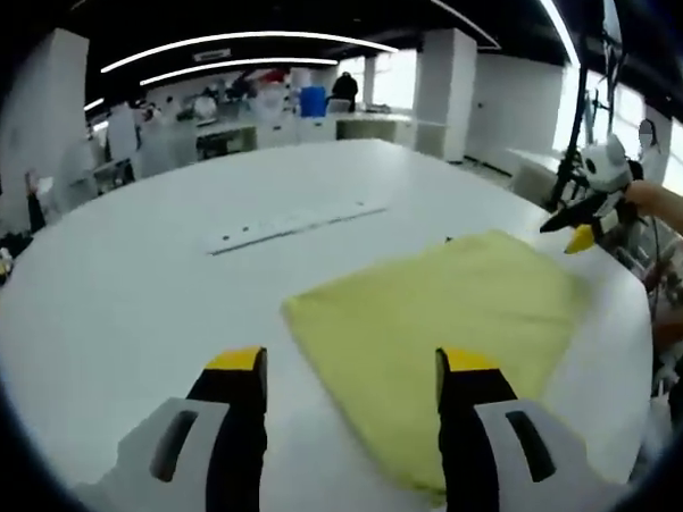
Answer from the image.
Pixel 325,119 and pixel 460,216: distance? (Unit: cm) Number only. 217.6
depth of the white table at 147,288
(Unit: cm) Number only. 22.7
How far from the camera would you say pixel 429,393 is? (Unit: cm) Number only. 15.4
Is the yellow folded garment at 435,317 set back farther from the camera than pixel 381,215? nope
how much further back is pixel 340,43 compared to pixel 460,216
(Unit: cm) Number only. 394.6
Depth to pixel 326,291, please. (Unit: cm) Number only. 24.0
